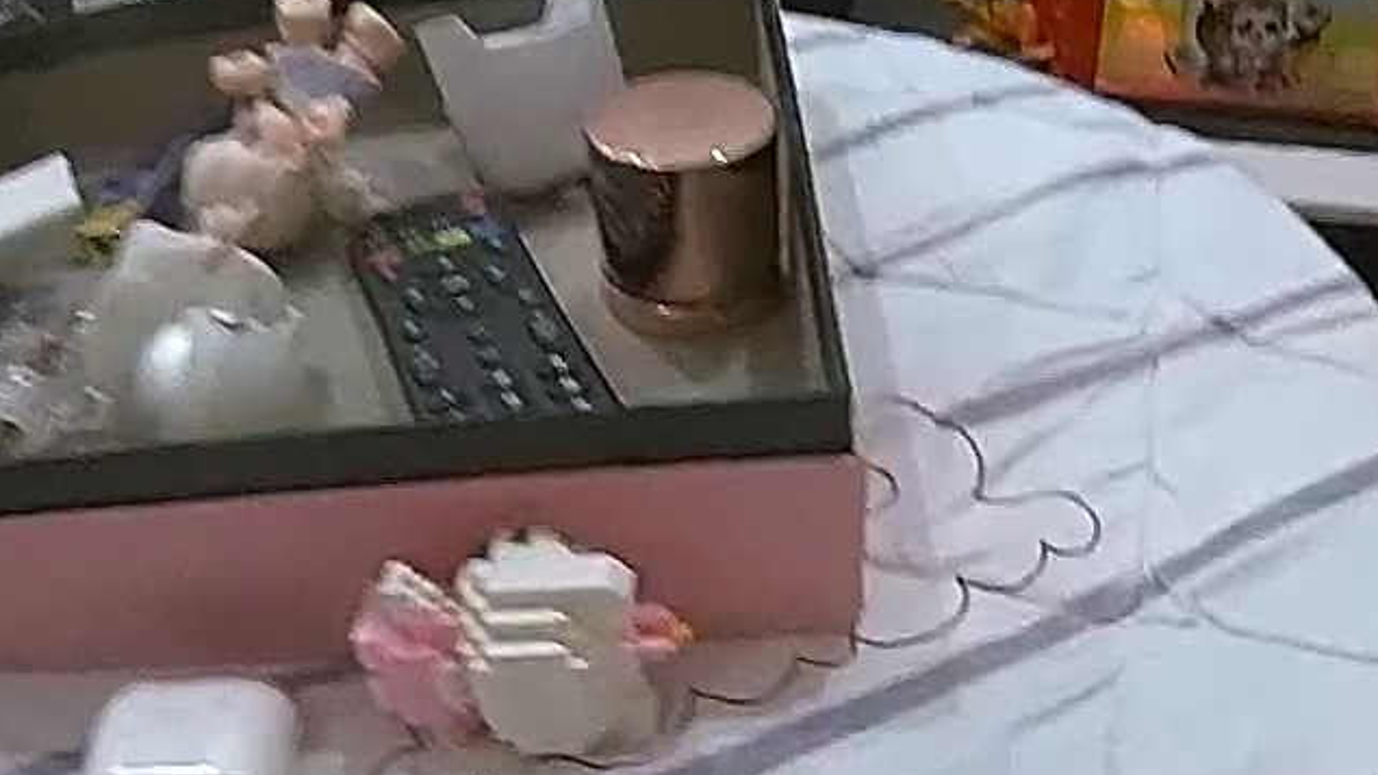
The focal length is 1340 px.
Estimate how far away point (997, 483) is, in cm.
28.5
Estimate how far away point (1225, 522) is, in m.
0.271
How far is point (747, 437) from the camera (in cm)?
23.1
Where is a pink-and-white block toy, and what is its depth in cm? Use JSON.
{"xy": [539, 645], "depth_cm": 22.9}
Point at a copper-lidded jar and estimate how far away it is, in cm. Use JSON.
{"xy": [686, 209], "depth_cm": 30.0}
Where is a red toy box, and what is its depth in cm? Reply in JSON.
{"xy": [1244, 9], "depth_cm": 90.1}
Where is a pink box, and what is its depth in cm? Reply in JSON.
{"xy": [222, 563], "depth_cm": 25.0}
